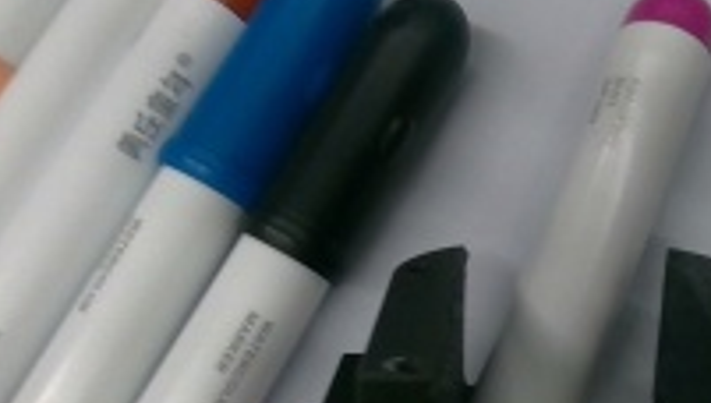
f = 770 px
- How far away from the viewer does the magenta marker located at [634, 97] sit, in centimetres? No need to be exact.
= 11
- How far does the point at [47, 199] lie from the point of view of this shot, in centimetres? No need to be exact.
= 12
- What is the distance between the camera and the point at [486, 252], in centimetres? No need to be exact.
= 12
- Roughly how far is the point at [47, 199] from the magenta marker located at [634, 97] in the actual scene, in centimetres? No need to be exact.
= 9
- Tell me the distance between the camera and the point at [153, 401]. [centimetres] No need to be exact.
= 11
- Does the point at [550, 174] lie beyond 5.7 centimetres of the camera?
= yes
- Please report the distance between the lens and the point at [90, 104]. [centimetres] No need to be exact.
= 13
